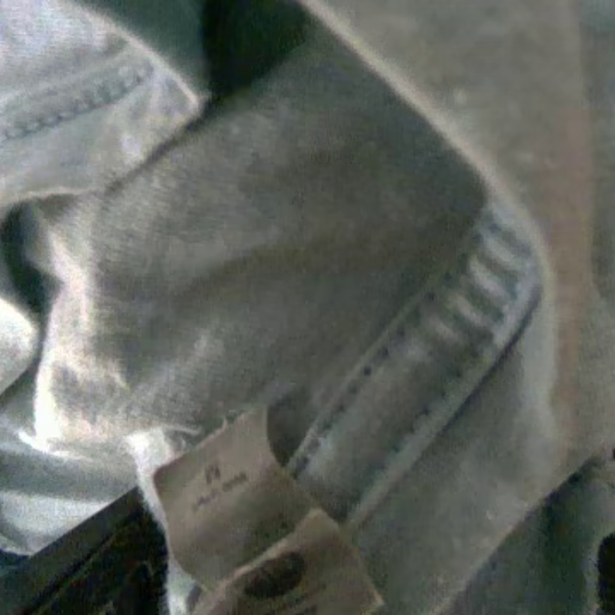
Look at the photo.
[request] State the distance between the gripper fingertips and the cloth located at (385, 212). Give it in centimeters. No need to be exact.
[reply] 5
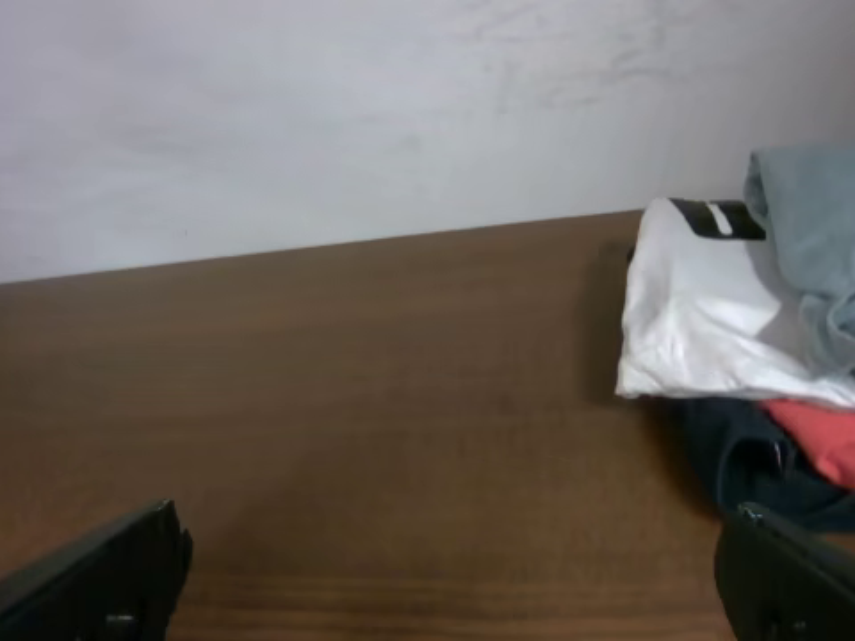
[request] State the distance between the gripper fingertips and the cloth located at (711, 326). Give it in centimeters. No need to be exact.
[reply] 25
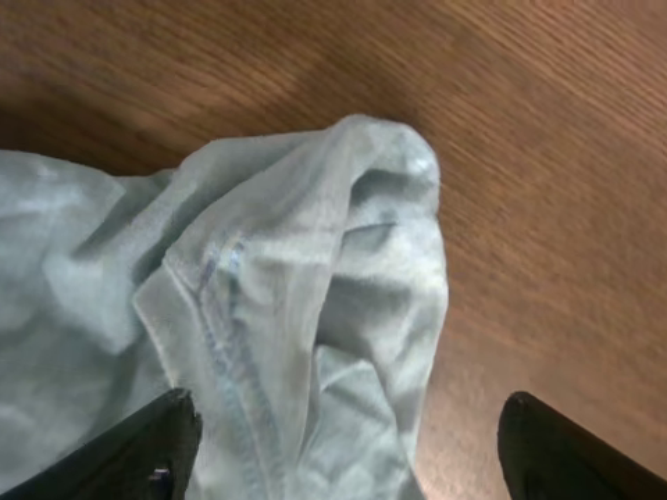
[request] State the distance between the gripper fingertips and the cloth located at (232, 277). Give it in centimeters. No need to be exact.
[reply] 5
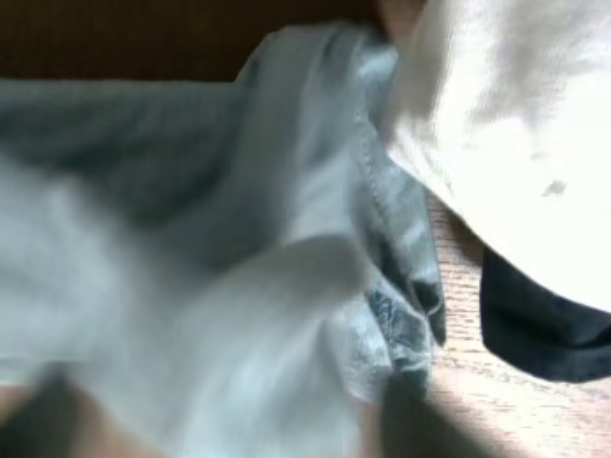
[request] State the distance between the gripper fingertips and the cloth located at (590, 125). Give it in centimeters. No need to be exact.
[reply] 7
